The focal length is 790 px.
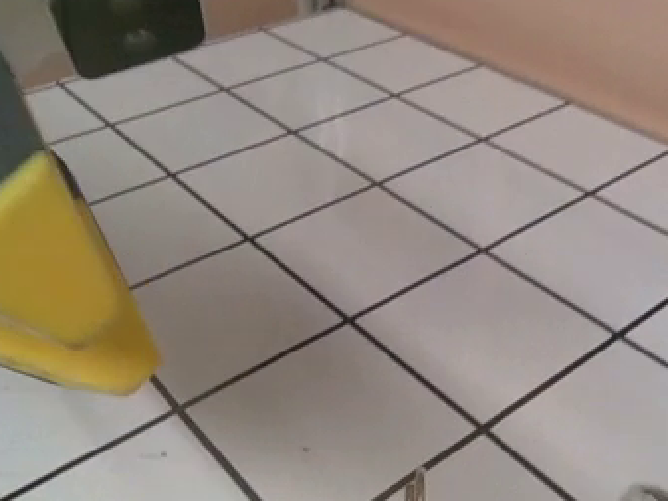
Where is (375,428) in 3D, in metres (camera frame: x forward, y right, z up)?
(0.352, 0.019, -0.081)

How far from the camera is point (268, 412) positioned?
364mm

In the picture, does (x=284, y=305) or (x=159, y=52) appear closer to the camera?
(x=159, y=52)

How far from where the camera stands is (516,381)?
372 millimetres

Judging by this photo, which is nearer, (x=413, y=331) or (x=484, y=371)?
(x=484, y=371)

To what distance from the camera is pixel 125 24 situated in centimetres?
23.7

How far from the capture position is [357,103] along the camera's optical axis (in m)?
0.634

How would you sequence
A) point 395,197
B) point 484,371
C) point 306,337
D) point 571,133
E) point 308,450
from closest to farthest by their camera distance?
1. point 308,450
2. point 484,371
3. point 306,337
4. point 395,197
5. point 571,133

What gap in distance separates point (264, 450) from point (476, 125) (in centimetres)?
34.1

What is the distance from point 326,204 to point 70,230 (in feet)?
1.141

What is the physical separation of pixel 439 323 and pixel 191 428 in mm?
137

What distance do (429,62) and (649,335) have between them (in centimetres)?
37.9

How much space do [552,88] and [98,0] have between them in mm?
526

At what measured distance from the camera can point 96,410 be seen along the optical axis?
37.0 centimetres

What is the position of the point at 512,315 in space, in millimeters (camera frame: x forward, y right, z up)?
(412, 96, -35)

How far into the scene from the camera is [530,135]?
579 millimetres

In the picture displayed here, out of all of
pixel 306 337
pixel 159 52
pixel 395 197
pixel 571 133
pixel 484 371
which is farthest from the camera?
pixel 571 133

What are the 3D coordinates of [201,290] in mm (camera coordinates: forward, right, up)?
(443, -73, -23)

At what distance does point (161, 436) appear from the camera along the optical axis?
355mm

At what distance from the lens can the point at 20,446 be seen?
35.4 cm

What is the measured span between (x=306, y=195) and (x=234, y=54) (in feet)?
0.852

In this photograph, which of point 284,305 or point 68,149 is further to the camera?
point 68,149

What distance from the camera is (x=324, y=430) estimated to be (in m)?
0.352
